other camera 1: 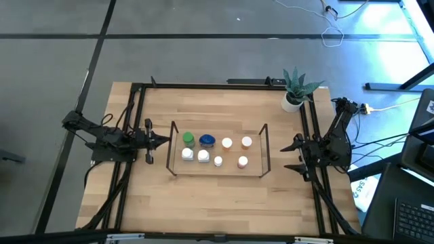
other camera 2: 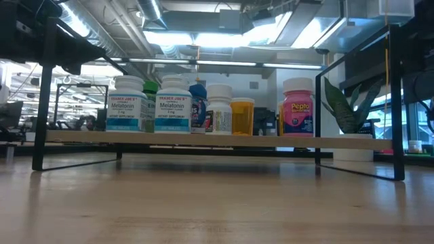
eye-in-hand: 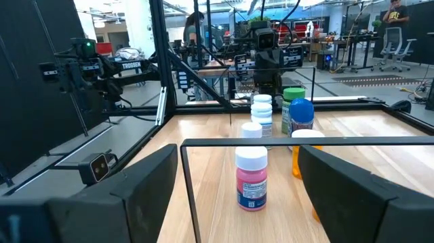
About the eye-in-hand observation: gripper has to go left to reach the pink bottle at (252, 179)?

no

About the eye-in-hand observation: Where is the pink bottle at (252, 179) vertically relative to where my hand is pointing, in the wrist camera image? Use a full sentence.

In the tool frame, the up-or-down offset from the tool line to the pink bottle at (252, 179) is 10.3 centimetres down.

